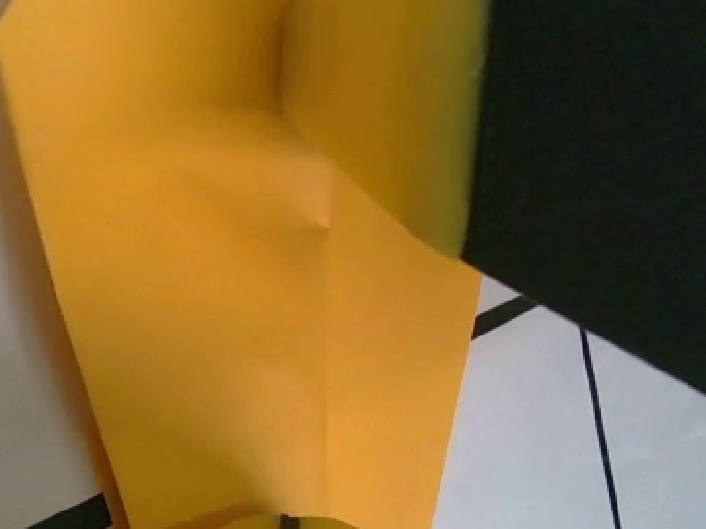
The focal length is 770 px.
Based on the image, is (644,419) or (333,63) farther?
(644,419)

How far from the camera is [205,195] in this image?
3.68 inches

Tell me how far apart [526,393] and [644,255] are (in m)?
0.103

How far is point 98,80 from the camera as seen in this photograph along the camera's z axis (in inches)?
3.30

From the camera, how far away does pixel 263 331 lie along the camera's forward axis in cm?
10.0

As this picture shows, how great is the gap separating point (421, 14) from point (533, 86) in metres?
0.013

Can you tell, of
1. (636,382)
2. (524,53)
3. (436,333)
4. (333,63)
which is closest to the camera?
(524,53)

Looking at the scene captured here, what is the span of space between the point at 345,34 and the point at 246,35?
0.020m

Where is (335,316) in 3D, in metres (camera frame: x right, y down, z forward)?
(-0.003, 0.008, 0.114)

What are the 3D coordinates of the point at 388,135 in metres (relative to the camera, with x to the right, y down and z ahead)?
(0.003, -0.013, 0.076)

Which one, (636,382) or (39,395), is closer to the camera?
(39,395)

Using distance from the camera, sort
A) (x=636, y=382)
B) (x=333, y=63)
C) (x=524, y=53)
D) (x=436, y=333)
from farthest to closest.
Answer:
(x=636, y=382) → (x=436, y=333) → (x=333, y=63) → (x=524, y=53)

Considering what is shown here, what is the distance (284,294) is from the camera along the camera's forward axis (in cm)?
10.3

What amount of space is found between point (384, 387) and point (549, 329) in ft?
0.211

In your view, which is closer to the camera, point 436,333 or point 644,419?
point 436,333

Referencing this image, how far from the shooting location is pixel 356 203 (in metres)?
0.118

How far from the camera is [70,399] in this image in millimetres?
82

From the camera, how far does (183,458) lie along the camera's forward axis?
0.297 ft

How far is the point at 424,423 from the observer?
0.424 ft

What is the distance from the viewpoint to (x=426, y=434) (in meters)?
0.130

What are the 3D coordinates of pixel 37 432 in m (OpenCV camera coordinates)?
(-0.033, 0.018, 0.079)

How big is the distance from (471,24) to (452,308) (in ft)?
0.249
